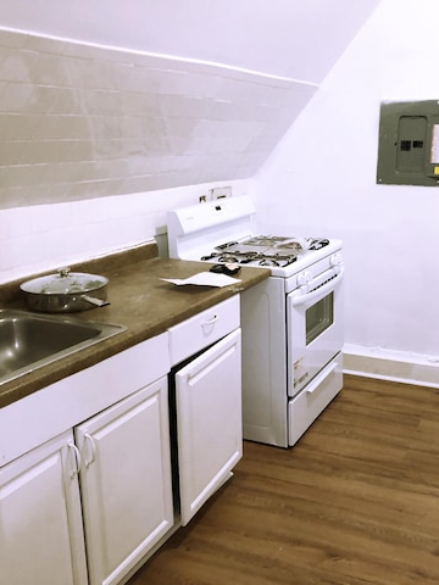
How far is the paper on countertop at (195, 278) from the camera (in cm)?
263.1
